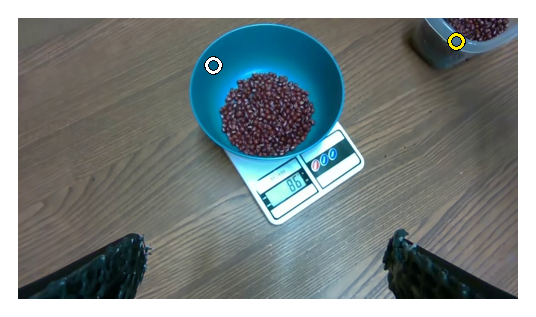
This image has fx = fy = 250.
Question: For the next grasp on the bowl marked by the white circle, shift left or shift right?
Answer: Left.

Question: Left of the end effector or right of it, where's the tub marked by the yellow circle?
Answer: Right.

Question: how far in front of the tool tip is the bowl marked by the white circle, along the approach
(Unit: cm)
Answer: Around 25.3cm.

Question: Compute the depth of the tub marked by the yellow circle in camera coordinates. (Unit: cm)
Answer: Around 33.7cm.

